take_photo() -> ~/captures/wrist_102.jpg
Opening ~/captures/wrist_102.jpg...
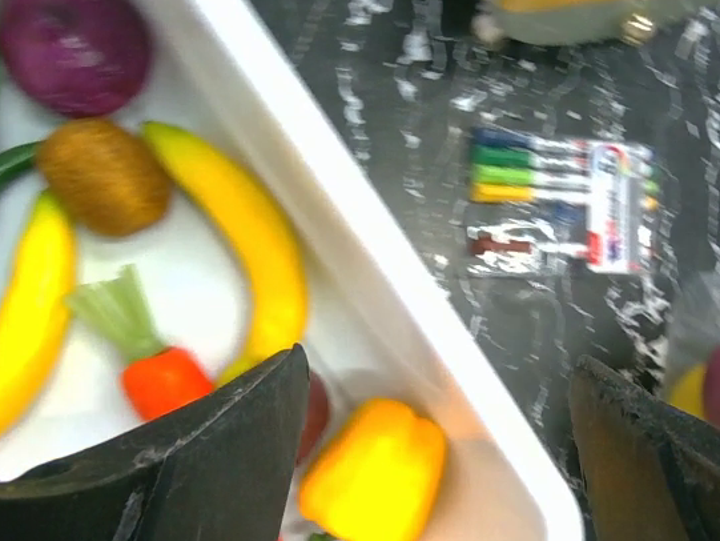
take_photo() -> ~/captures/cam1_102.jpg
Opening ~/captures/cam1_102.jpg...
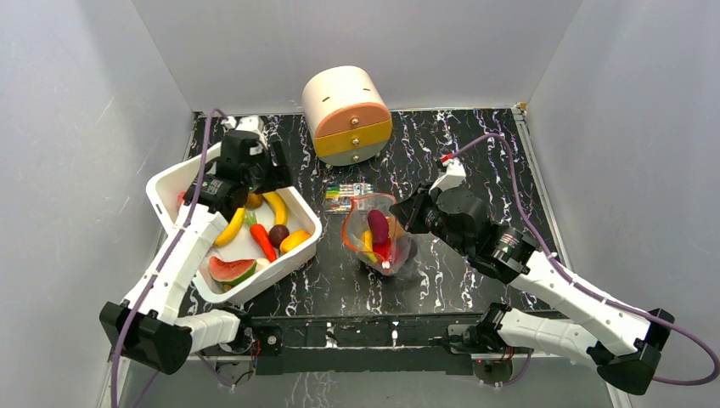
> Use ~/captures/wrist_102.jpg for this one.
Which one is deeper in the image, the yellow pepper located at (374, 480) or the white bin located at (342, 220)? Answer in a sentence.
Looking at the white bin located at (342, 220) and the yellow pepper located at (374, 480), the one further back is the yellow pepper.
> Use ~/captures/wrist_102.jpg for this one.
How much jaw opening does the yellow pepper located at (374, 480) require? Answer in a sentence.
The width across the yellow pepper located at (374, 480) works out to 6.9 centimetres.
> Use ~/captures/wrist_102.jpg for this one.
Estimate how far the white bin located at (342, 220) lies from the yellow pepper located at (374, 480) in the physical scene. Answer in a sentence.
The vector from the yellow pepper located at (374, 480) to the white bin located at (342, 220) has a length of 15.1 centimetres.
